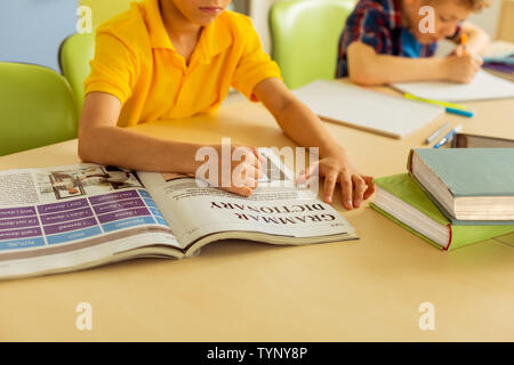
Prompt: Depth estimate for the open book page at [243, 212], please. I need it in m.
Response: 0.894

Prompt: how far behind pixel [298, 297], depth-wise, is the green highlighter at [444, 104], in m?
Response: 0.490

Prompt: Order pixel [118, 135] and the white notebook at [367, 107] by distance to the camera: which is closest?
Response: pixel [118, 135]

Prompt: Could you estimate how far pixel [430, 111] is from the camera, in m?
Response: 1.257

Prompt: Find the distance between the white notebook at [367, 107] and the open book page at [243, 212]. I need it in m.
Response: 0.434

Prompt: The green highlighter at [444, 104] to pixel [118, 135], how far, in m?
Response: 0.541

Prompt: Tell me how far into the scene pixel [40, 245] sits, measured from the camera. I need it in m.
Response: 0.837

